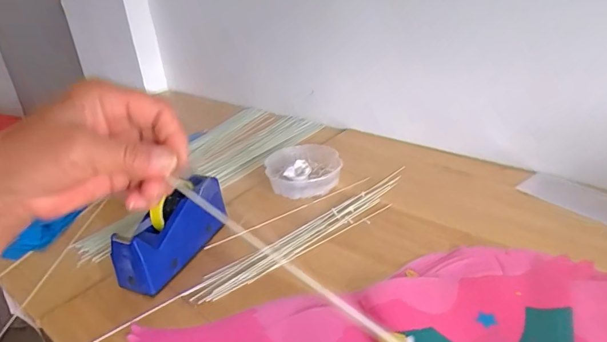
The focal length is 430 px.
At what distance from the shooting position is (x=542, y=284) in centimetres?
56.5

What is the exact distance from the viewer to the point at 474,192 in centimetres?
78.1

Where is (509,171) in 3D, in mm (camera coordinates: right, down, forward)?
(418, 2, 863)

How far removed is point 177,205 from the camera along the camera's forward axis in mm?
675

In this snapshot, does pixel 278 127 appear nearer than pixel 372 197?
No

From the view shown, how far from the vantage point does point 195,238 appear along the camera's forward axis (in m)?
0.701

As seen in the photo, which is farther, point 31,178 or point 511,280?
point 511,280

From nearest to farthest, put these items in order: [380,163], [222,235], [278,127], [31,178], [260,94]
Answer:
[31,178], [222,235], [380,163], [278,127], [260,94]

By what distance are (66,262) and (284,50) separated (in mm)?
684

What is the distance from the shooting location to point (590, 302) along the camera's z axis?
0.520 meters

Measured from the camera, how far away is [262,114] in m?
1.249

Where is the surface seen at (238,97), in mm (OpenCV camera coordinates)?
(-194, -219, 1270)

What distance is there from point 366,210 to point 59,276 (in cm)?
52.8

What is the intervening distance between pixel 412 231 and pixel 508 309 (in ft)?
0.670

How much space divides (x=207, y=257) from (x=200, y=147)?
1.373 feet

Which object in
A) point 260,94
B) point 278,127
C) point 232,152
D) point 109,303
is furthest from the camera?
point 260,94

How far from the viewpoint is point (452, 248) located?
665 mm

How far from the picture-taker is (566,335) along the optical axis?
0.484 metres

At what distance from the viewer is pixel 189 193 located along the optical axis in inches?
27.28

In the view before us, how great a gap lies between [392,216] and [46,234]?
25.94 inches

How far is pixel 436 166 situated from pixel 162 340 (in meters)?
0.602

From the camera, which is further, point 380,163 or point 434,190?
point 380,163

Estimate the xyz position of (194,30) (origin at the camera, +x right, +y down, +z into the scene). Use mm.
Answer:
(-211, -270, 819)
